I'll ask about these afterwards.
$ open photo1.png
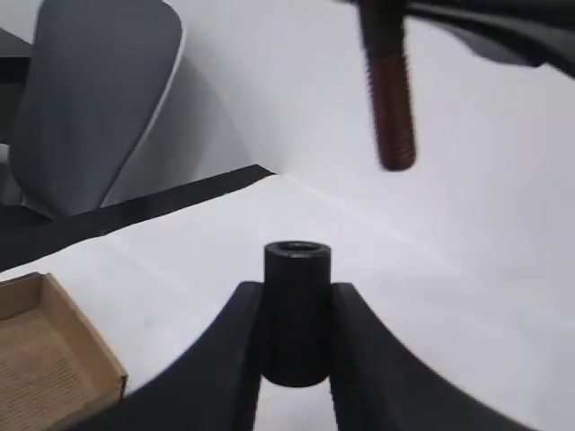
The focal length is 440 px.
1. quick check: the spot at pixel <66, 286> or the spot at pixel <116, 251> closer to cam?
Should be the spot at pixel <66, 286>.
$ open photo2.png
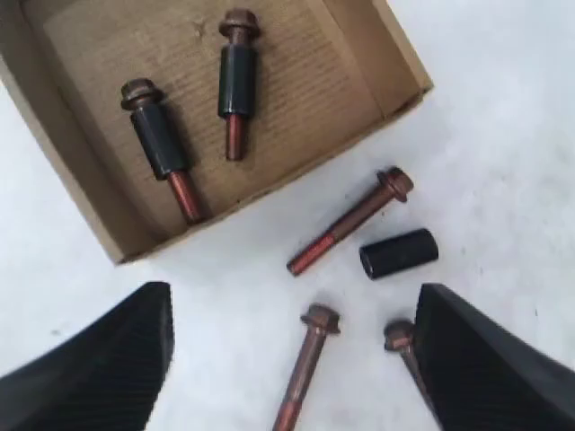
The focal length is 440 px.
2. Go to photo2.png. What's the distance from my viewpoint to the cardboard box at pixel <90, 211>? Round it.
It's roughly 0.18 m from the lens.
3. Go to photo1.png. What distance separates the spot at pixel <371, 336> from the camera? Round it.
I'd estimate 0.09 m.
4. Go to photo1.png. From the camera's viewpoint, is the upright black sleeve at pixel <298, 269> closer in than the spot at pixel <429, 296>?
Yes.
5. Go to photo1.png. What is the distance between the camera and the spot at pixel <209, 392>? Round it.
Around 0.07 m.
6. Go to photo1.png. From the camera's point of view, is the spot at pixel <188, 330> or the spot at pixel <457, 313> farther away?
The farther one is the spot at pixel <457, 313>.
